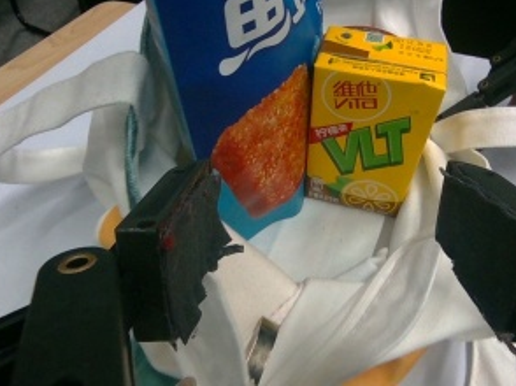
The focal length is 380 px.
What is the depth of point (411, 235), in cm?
21.7
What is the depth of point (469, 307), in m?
0.17
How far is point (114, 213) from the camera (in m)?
0.19
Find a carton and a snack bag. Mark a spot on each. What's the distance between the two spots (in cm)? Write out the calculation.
Carton: pixel (379, 71), depth ≈ 18.1 cm
Snack bag: pixel (234, 14), depth ≈ 13.5 cm
Offset in the image plane ≈ 6.2 cm
Depth offset = 18.1 - 13.5 = 4.6 cm
Distance = √(offset in the image plane² + depth offset²) = √(6.2² + 4.6²) = 7.7 cm
